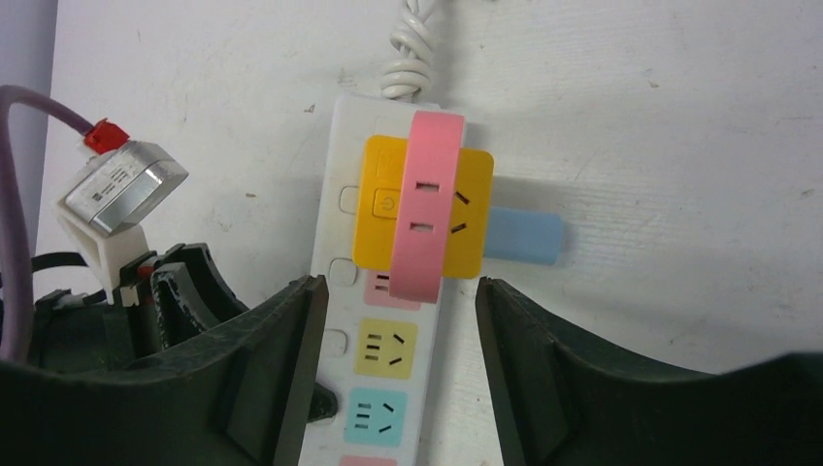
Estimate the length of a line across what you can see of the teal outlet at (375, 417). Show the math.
Physical size ≈ 3.2 cm
Endpoints: (349, 414), (402, 421)
Apparent size = sqrt((402 - 349)^2 + (421 - 414)^2) = 53 px
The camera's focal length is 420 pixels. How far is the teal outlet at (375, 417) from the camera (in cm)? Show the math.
Distance from the camera = focal length * physical size / apparent size = 420 * 3.2 / 53 = 25.4 cm
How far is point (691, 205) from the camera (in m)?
0.214
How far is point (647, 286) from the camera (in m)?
0.221
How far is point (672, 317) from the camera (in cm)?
21.6
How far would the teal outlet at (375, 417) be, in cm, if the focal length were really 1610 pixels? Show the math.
Distance from the camera = focal length * physical size / apparent size = 1610 * 3.2 / 53 = 97.2 cm
